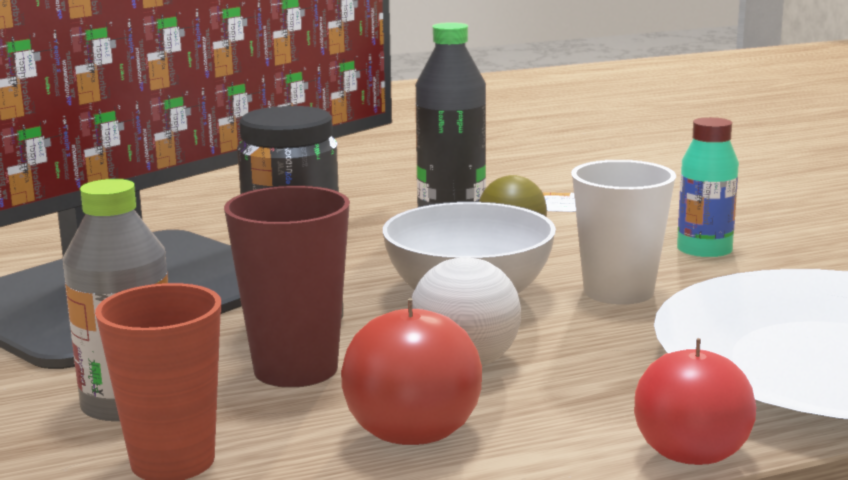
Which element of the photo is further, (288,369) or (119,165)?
(119,165)

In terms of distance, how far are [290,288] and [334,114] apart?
322 millimetres

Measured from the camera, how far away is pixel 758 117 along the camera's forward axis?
55.66 inches

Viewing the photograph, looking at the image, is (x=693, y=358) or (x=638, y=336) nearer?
(x=693, y=358)

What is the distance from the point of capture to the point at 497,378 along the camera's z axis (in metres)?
0.77

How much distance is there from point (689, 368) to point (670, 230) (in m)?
0.41

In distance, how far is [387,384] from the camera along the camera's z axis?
25.81 inches

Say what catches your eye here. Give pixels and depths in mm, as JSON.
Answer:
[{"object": "cup", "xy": [290, 279], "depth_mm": 733}, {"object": "bottle", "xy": [450, 122], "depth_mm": 1045}]

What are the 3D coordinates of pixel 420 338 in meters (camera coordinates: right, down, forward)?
(-0.002, 0.053, 0.663)

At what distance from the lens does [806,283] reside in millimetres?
869

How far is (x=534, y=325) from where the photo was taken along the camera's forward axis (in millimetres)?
852

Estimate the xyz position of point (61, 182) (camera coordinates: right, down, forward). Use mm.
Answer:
(-250, -40, 850)

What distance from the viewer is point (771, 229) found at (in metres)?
1.04

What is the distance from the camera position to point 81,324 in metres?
0.71

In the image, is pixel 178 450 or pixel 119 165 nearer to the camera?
pixel 178 450

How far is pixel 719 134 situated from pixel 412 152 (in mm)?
416

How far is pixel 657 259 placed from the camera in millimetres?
884

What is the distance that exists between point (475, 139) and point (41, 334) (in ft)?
1.34
